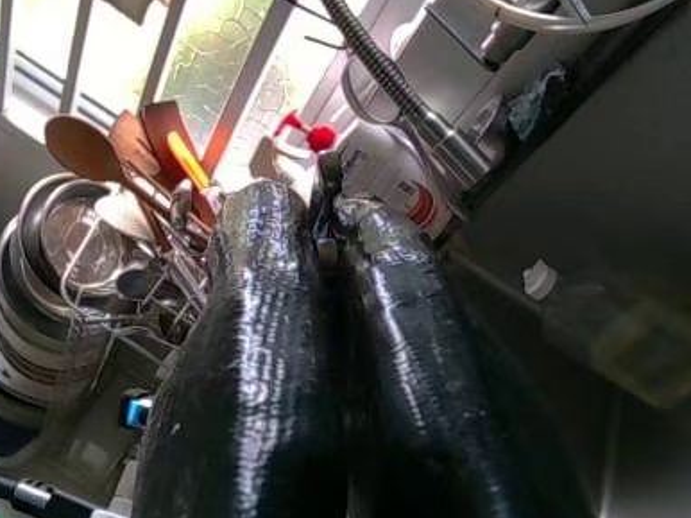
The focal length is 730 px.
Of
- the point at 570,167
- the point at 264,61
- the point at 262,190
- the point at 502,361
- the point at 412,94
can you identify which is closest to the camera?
the point at 502,361

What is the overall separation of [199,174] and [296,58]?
0.19 metres

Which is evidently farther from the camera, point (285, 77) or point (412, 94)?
point (285, 77)

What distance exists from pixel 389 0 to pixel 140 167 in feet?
1.12

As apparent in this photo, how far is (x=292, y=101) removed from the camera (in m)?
0.82

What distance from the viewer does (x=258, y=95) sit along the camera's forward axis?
32.42 inches

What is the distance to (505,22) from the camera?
545 millimetres

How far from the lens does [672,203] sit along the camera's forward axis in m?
0.60

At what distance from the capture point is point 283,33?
0.75 metres

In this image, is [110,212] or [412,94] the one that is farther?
[110,212]

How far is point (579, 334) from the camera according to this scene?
2.065 ft

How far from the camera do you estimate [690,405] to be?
24.70 inches

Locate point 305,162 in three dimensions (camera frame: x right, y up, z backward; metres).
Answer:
(-0.045, 0.105, -0.765)

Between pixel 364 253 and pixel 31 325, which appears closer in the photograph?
pixel 364 253

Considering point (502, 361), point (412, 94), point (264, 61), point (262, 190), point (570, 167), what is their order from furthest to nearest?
point (264, 61) > point (570, 167) > point (412, 94) > point (262, 190) > point (502, 361)

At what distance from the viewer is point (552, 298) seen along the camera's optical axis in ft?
2.03

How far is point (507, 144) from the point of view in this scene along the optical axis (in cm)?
62.7

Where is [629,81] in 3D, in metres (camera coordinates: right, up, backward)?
(0.211, 0.133, -0.539)

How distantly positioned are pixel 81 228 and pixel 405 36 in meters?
0.47

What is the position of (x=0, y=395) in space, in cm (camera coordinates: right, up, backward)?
(-54.4, -21.5, -108.6)

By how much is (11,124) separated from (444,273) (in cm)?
106.5

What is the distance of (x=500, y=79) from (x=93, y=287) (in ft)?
1.69

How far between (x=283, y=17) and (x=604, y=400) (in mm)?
486
